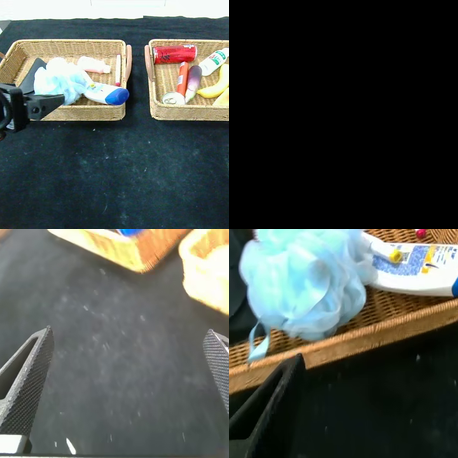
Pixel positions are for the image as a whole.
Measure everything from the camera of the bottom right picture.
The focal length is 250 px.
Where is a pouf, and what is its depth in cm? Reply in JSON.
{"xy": [301, 283], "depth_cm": 22.5}
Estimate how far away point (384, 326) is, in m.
0.26
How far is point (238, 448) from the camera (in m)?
0.07
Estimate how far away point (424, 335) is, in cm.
33.1
